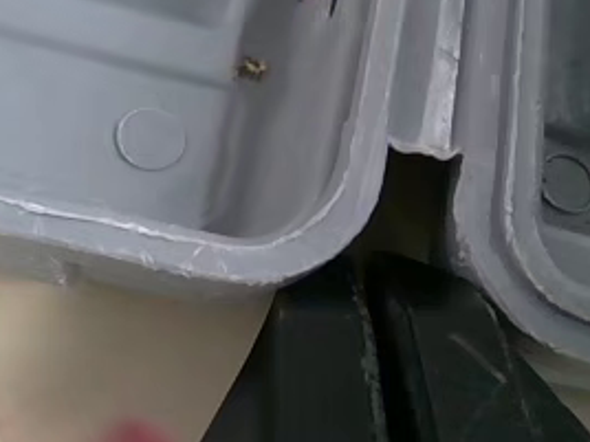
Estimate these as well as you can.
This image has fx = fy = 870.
- Give me the range from the camera to the spot at pixel (434, 273). Answer in a sentence.
- The picture puts the spot at pixel (434, 273) at a depth of 8.3 cm.
- Can you tell if the spot at pixel (368, 390) is closer to the camera than the spot at pixel (560, 56)? Yes or no?
- Yes.
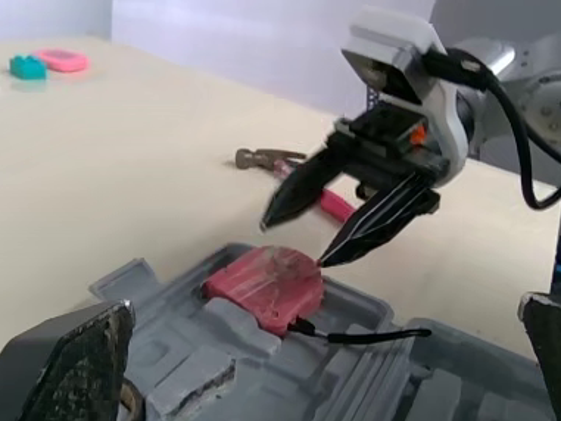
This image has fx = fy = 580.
- Give me the range from the camera to the spot at pixel (256, 389). Answer in a sentence.
- The picture puts the spot at pixel (256, 389) at a depth of 27.2 cm.
- Can you tell if the spot at pixel (471, 115) is closer to the camera than the spot at pixel (410, 136)? Yes or no?
- No.
